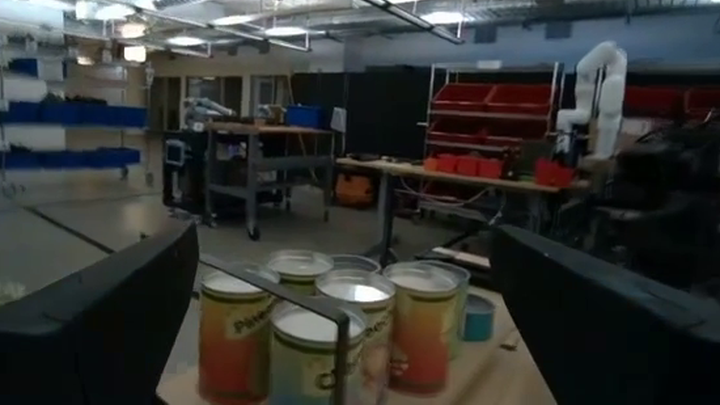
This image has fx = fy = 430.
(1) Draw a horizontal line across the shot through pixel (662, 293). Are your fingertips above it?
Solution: Yes.
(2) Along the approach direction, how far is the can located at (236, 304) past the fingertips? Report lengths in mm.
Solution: About 184 millimetres along the axis.
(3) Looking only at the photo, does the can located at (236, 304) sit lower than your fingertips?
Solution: Yes.
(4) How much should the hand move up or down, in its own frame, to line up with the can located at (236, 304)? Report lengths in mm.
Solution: Move the gripper 158 millimetres down.
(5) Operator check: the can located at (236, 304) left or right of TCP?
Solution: I'd say left.
